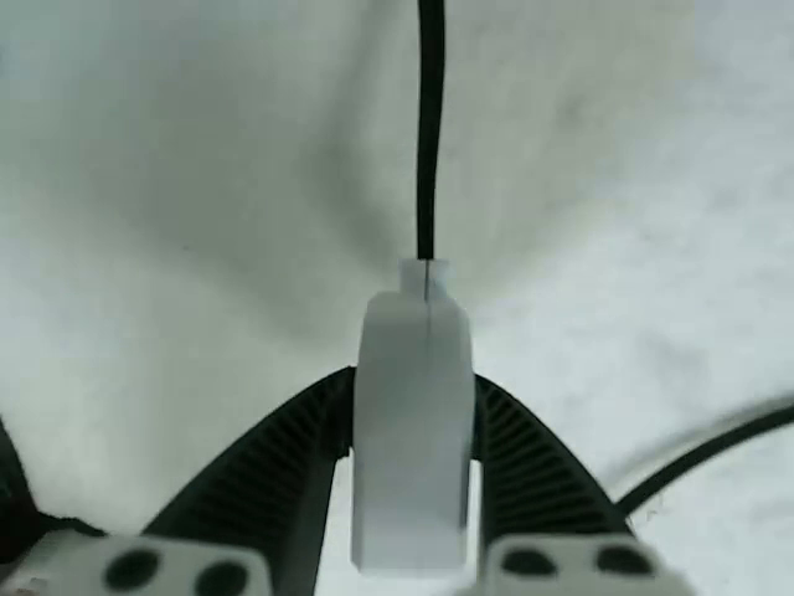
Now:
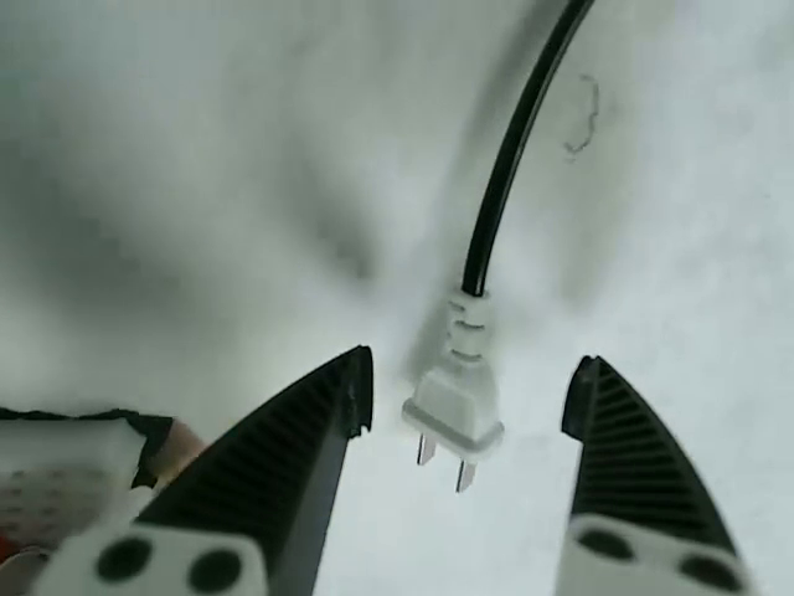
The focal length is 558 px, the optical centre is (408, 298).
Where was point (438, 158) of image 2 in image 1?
hidden
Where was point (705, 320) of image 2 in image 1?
hidden
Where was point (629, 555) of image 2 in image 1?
on the gripper
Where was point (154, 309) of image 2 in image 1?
hidden
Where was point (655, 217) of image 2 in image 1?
[650, 511]
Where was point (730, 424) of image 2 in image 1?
out of view
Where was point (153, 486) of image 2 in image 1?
hidden
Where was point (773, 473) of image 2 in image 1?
out of view
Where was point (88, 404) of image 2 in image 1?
hidden
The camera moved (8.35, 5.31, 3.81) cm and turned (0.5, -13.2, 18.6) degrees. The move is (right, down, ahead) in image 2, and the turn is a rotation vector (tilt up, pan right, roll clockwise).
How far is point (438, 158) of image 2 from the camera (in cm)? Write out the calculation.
Match in image 1: hidden, so can't triangulate
Depth: about 11.7 cm
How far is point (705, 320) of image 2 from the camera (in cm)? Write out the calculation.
Match in image 1: hidden, so can't triangulate
Depth: about 13.2 cm
